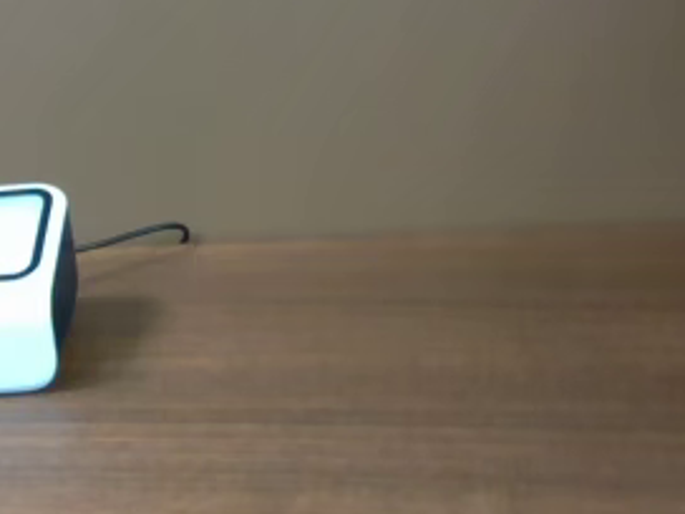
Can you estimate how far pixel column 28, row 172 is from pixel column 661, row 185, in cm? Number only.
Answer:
46.7
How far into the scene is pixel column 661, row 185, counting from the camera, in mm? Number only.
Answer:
623
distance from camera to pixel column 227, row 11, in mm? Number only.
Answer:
561
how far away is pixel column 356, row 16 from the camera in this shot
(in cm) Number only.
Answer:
56.5
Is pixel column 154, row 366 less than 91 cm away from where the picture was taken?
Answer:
Yep.
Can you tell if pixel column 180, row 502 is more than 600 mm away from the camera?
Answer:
Nope.
